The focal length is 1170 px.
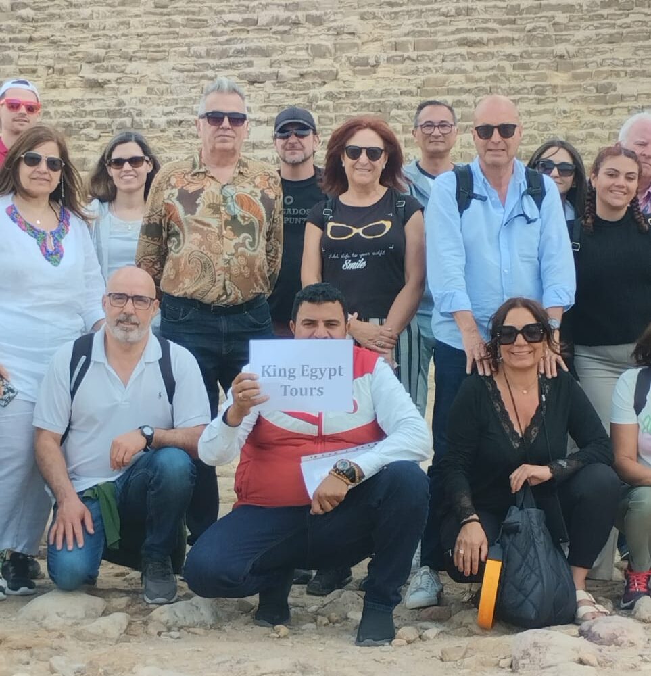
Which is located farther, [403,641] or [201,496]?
[201,496]

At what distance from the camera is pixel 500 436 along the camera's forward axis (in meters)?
4.56

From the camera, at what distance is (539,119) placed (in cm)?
1550

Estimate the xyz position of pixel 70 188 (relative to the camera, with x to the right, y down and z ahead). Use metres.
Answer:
(-1.12, -0.66, 5.14)

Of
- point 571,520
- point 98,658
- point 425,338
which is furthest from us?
point 425,338

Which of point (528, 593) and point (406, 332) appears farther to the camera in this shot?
point (406, 332)

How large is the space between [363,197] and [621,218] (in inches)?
46.2

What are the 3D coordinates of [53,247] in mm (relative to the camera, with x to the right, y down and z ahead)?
(-1145, -380, 4949)

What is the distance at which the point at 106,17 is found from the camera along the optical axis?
18266 millimetres

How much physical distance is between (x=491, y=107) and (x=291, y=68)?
40.5ft

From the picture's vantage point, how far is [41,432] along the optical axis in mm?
4703

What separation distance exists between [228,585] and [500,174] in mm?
2056

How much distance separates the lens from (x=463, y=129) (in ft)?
48.5

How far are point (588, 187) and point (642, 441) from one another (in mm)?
1339

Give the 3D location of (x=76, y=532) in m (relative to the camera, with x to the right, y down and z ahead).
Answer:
(-0.96, 0.75, 4.54)

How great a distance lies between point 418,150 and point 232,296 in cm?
974

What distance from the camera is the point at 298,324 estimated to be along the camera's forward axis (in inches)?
174

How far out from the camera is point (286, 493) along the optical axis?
4.37 metres

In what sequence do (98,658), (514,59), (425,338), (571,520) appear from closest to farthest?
(98,658) → (571,520) → (425,338) → (514,59)

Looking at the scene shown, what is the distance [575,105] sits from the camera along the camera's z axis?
1565 cm

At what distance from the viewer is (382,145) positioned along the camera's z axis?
17.1 ft

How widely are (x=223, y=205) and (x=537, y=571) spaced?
2.14 m

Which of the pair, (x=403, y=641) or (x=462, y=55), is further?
(x=462, y=55)
